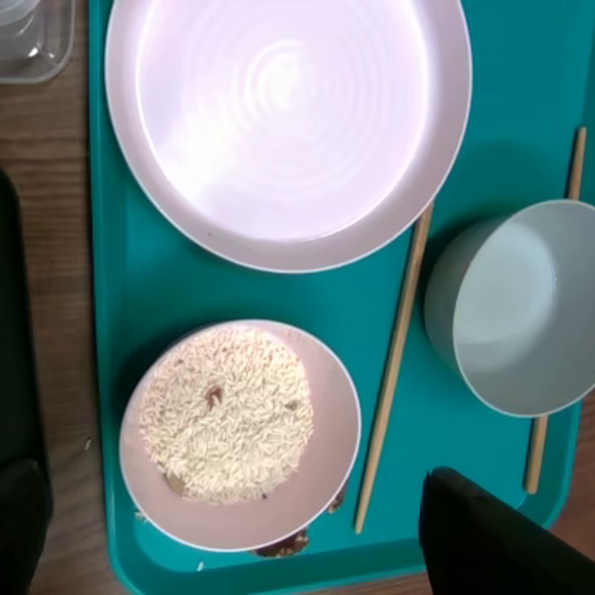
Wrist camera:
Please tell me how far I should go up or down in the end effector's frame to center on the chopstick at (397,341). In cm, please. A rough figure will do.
down: 9 centimeters
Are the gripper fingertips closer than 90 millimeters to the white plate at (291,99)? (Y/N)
N
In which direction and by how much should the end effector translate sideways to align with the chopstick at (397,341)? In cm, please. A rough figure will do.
right: 9 centimeters
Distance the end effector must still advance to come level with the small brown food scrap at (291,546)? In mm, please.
around 134 millimeters
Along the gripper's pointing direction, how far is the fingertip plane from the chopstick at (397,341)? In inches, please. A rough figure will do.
around 8 inches
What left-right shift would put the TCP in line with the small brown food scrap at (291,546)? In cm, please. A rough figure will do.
right: 3 centimeters
